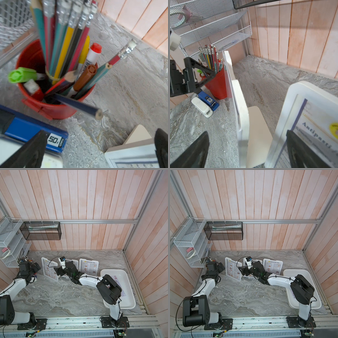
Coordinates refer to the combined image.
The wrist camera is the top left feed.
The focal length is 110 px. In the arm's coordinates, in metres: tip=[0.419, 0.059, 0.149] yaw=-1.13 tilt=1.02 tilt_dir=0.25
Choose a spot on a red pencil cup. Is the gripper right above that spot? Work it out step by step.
Red pencil cup: at (51, 107)
Spot straight below the gripper: (78, 137)
Gap right in the picture ≈ -0.045 m
Gap up in the picture ≈ 0.024 m
Picture right, in the arm's axes = (cos(yaw), sin(yaw)) = (cos(-1.13), sin(-1.13)) = (0.427, -0.904)
Picture up, in the arm's axes = (-sin(yaw), cos(yaw)) = (0.904, 0.427)
Move = gap right · picture right + gap up · picture up = -0.045 · (0.427, -0.904) + 0.024 · (0.904, 0.427) = (0.002, 0.051) m
Goal = tip + move = (0.419, 0.059) + (0.002, 0.051) = (0.421, 0.110) m
Length of the move = √(0.002² + 0.051²) = 0.051 m
Lined up (within 0.02 m)? 0.051 ≥ 0.02, so no
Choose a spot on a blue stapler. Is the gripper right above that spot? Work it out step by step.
Blue stapler: at (21, 124)
Spot straight below the gripper: (78, 137)
Gap right in the picture ≈ -0.088 m
Gap up in the picture ≈ 0.014 m
Picture right, in the arm's axes = (cos(yaw), sin(yaw)) = (cos(-1.13), sin(-1.13)) = (0.427, -0.904)
Picture up, in the arm's axes = (-sin(yaw), cos(yaw)) = (0.904, 0.427)
Move = gap right · picture right + gap up · picture up = -0.088 · (0.427, -0.904) + 0.014 · (0.904, 0.427) = (-0.025, 0.086) m
Goal = tip + move = (0.419, 0.059) + (-0.025, 0.086) = (0.394, 0.145) m
Length of the move = √((-0.025)² + 0.086²) = 0.090 m
Lined up (within 0.02 m)? 0.090 ≥ 0.02, so no
